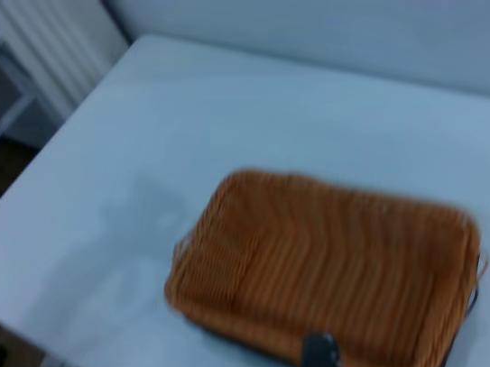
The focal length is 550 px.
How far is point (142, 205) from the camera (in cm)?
84.0
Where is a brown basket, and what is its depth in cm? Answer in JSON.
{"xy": [331, 261], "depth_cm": 68.1}
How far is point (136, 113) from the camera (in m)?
0.954
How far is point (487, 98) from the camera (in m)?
0.770
